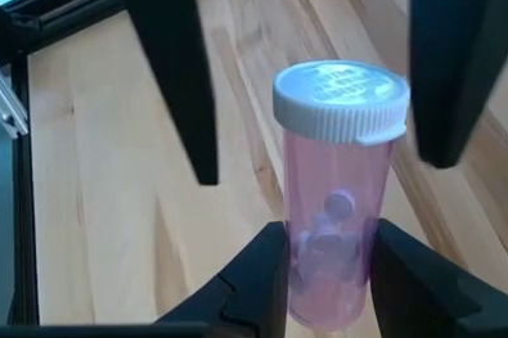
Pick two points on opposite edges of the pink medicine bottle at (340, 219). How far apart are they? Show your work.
Actual span ≈ 6.6 cm
Edges: (340, 61), (340, 328)
Span in pixels = 328 - 61 = 267 px
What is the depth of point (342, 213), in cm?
9.1
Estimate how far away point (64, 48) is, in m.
0.462
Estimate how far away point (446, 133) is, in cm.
7.4
